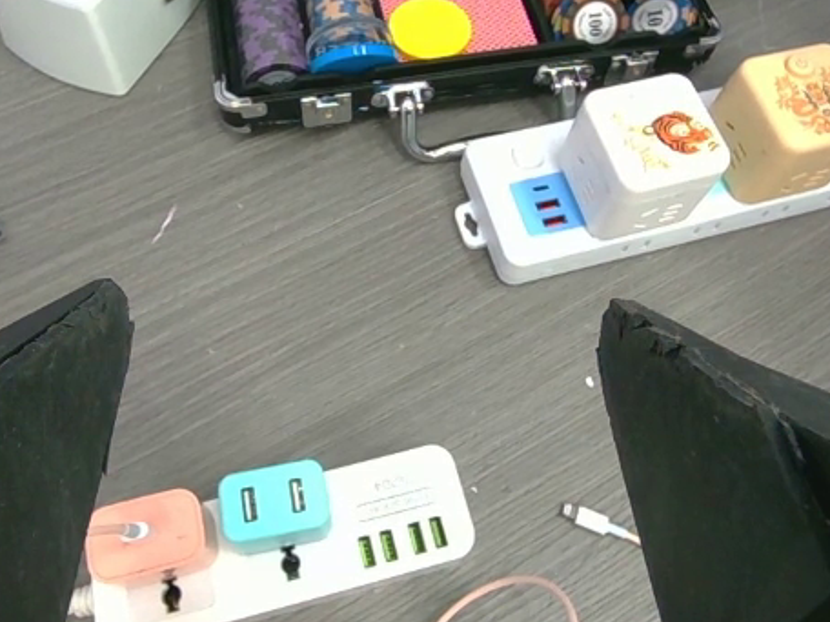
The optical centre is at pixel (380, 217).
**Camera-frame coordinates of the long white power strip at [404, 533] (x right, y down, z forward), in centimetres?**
(1.0, 13.3, 33.2)

